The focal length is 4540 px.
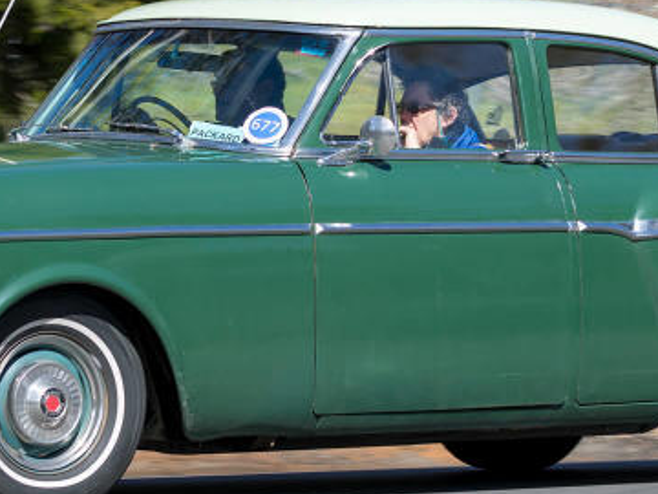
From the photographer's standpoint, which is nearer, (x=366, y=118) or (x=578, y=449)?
(x=366, y=118)

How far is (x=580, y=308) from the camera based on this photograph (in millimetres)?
17051

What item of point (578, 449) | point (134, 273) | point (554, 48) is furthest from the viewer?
point (578, 449)

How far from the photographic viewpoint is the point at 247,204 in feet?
51.1

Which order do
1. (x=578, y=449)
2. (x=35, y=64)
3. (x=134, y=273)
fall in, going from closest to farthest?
(x=134, y=273) < (x=578, y=449) < (x=35, y=64)

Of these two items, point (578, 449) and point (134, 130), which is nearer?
point (134, 130)

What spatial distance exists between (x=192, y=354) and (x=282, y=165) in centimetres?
104

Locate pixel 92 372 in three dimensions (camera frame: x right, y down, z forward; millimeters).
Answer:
(-783, 414, 15022)

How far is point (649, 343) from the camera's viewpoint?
57.3 feet

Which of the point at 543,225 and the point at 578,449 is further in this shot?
the point at 578,449

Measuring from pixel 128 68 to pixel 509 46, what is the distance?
57.9 inches

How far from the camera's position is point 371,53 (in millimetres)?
16836

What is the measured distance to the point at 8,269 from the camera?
14440 millimetres

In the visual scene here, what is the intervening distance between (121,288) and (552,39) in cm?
342

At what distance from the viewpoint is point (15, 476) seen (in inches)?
583

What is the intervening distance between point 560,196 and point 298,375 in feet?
5.95

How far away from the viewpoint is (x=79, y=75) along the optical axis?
17.8 m

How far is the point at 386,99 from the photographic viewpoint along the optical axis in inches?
665

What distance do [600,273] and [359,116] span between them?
1247 mm

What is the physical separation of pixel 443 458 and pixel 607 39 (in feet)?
16.0

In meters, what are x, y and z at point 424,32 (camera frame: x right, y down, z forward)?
(0.36, -0.81, 17.12)

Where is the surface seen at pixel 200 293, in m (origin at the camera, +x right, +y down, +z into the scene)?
(-0.43, 0.16, 15.28)

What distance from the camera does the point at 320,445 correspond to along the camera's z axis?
1637 cm
